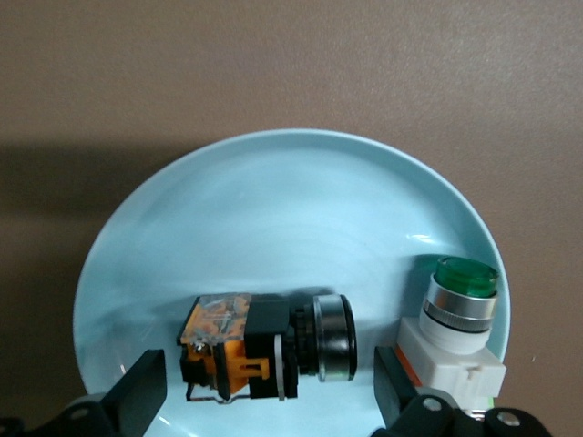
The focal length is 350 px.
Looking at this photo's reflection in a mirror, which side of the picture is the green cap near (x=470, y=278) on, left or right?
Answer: left
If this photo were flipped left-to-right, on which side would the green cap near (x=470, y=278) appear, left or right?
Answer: left
